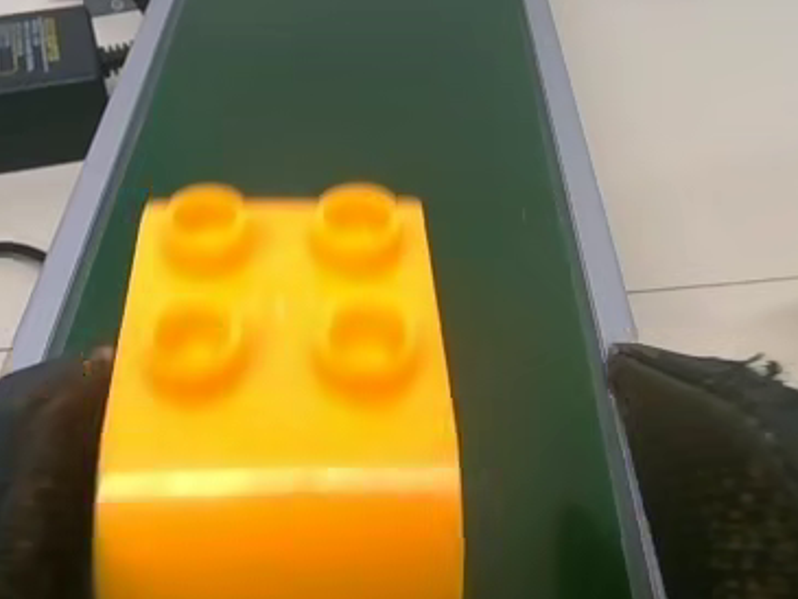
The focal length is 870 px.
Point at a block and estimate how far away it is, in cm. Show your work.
Position in the image: (280, 447)
Endpoints: (99, 474), (460, 474)
Size in pixels = 460 - 99 = 361 px
Physical size ≈ 3.2 cm
Depth = focal length * physical size / size in pixels = 870 * 3.2 / 361 = 7.7 cm
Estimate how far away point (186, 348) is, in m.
0.09
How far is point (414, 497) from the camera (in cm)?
7.5
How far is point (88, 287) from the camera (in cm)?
13.8
